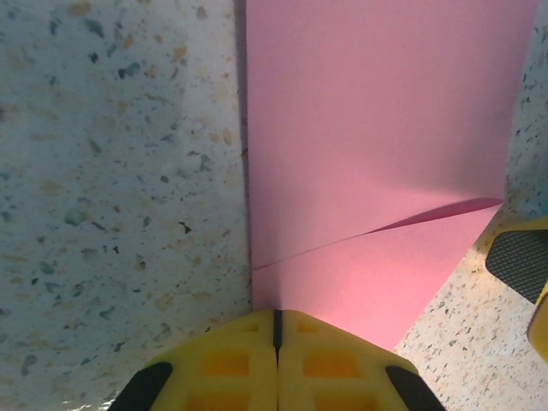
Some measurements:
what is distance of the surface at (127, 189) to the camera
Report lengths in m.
0.067 m
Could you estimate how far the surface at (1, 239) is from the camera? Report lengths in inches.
2.4 in
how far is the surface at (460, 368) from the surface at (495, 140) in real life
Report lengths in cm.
10.5 cm
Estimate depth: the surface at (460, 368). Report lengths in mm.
152 mm
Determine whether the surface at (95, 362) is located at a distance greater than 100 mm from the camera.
no
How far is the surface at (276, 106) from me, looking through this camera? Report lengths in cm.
7.5 cm
